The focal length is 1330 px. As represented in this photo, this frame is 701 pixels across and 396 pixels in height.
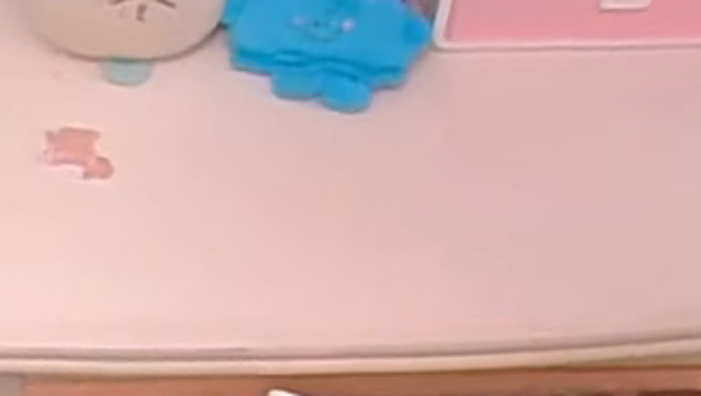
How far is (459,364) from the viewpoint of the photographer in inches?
42.15

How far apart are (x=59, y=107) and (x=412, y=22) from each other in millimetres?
316

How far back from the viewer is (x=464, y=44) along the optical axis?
47.87 inches

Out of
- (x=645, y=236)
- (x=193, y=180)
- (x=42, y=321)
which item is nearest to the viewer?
(x=42, y=321)

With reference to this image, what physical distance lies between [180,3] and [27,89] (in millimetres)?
155

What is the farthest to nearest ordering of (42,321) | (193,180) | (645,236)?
1. (645,236)
2. (193,180)
3. (42,321)

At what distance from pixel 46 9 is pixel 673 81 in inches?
23.16

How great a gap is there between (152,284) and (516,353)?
0.30 m

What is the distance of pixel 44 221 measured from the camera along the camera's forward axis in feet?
3.50

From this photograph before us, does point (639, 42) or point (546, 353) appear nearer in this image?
point (546, 353)

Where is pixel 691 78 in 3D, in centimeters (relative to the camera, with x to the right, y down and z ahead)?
(31.9, -11.2, 128.3)

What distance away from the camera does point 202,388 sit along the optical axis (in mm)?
1100

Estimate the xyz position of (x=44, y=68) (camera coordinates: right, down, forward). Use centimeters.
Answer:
(-26.1, -11.1, 112.0)

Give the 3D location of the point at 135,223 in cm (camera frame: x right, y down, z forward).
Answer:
(-18.4, 2.2, 113.2)

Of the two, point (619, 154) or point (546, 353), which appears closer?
point (546, 353)

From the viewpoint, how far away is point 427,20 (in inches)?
47.20

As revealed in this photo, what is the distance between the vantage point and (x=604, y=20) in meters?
1.23

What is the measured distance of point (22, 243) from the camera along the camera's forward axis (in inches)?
41.08

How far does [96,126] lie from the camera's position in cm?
114.3

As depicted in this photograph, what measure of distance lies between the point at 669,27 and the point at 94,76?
52.6 cm

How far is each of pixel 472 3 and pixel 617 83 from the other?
0.17m

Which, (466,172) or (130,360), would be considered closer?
(130,360)

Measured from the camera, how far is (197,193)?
3.958ft
